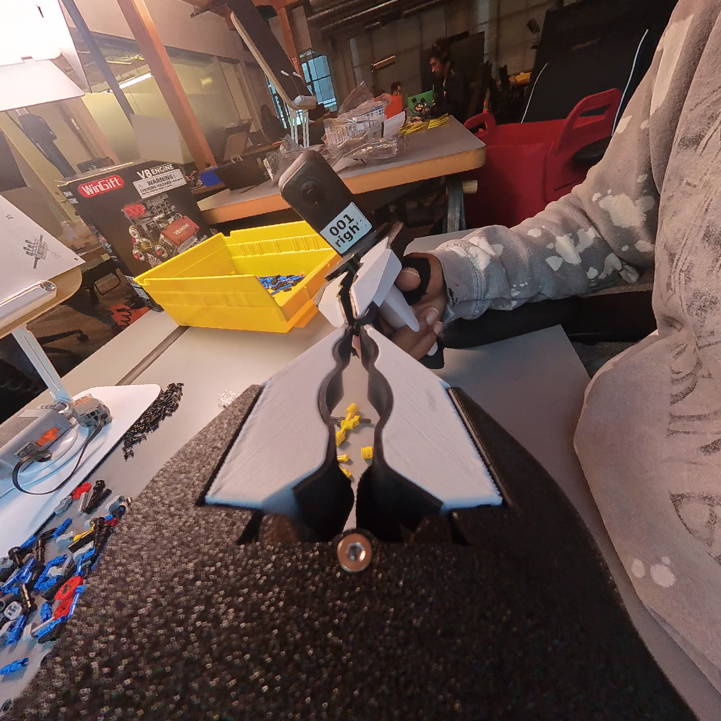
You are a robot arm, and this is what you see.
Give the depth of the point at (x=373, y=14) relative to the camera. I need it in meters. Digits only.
4.88
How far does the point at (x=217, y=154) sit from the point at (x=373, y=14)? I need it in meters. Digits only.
3.58
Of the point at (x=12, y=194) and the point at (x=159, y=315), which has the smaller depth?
point at (x=159, y=315)
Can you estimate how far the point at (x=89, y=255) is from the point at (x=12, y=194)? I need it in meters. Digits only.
0.34
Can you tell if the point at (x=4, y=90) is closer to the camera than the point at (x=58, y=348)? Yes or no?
yes
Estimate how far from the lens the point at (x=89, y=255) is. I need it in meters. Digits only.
1.56
